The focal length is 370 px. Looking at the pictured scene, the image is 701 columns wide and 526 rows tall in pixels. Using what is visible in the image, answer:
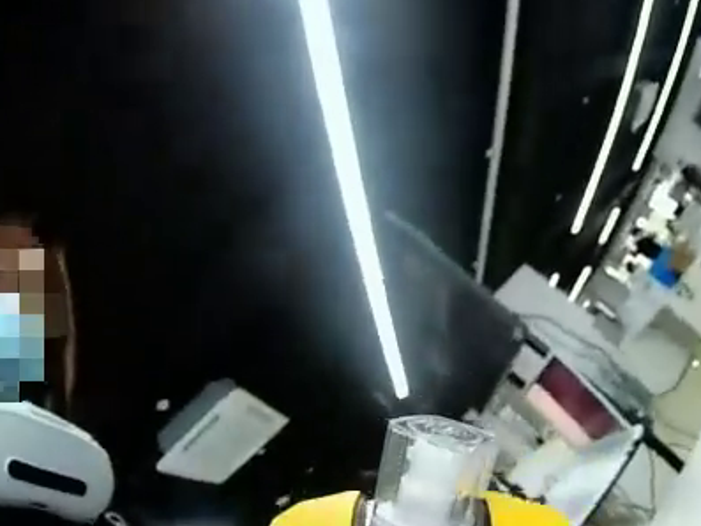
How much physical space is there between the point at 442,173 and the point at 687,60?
4.535 m

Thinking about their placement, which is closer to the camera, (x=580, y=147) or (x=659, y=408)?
(x=659, y=408)

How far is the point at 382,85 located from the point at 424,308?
5.974 feet

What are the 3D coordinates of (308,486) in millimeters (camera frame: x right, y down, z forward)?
(-705, 3010, 4447)

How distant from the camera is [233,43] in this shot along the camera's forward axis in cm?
153.6

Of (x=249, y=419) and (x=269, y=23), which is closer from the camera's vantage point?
(x=269, y=23)

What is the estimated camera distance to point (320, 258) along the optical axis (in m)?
2.707

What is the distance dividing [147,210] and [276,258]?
0.963 m

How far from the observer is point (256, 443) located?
2795 mm

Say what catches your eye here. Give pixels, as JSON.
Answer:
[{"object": "white headset", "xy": [20, 458]}]

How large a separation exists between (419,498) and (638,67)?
19.150 ft

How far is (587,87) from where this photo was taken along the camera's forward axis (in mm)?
3298

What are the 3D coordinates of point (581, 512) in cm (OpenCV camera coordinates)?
(40.2, 44.3, 45.7)

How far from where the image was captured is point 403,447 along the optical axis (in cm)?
8.7

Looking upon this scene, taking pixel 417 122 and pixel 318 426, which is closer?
pixel 417 122

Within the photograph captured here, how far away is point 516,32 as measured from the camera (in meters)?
2.340

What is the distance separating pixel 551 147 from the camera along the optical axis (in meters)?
3.668

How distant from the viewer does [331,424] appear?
4018mm
